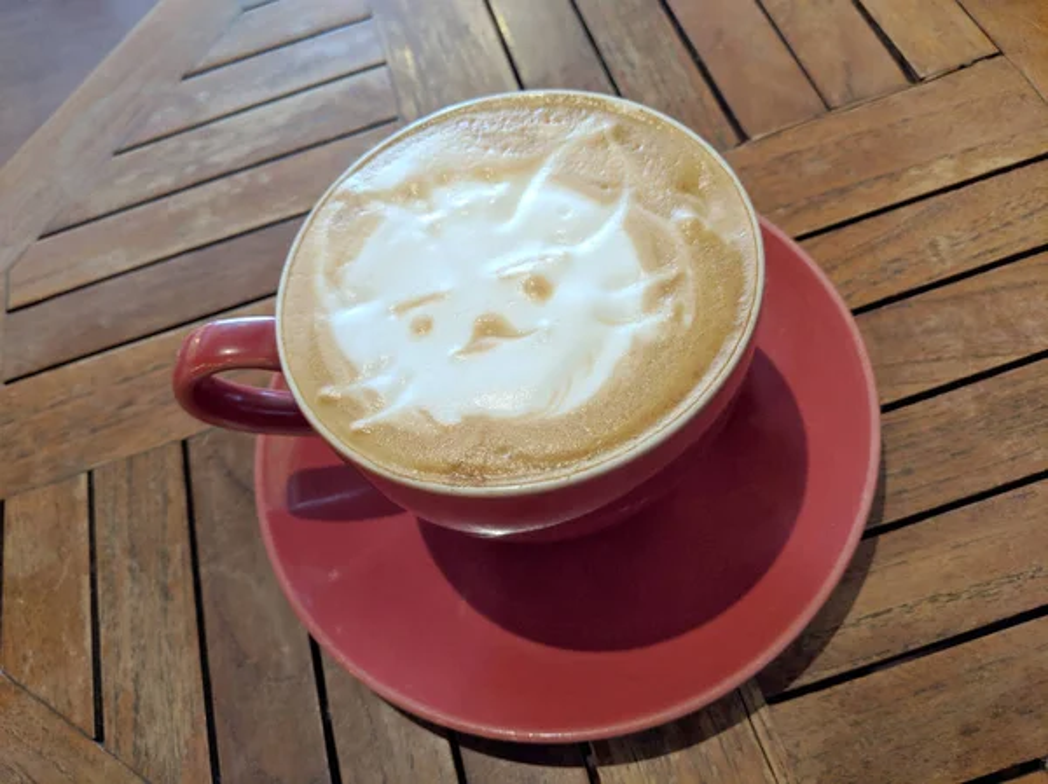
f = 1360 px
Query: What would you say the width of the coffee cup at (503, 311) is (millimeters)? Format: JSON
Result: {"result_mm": 98}
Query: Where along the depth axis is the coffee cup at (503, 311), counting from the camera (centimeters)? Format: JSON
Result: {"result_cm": 31.1}
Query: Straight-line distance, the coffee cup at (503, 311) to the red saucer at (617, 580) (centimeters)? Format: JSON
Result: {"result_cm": 7.4}
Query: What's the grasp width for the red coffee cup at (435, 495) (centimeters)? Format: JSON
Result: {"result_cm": 11.5}
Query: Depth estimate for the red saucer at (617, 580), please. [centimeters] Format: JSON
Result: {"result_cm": 33.5}
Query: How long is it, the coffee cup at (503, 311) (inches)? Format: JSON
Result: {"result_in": 5.4}
